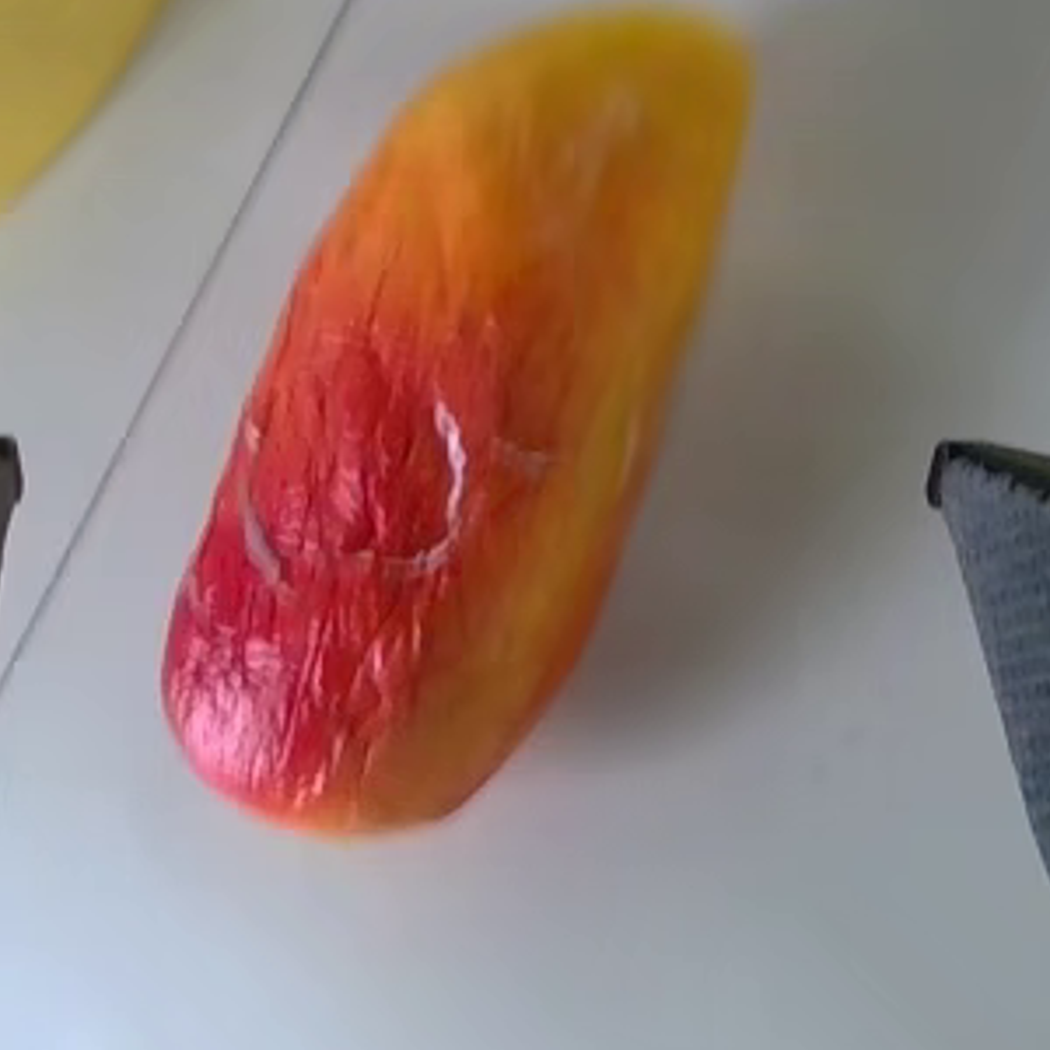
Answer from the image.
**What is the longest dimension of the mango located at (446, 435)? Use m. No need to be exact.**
Probably 0.11 meters.

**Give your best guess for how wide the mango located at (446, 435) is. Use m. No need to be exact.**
About 0.05 meters across.

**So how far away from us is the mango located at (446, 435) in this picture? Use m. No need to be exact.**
Roughly 0.16 meters from the viewpoint.

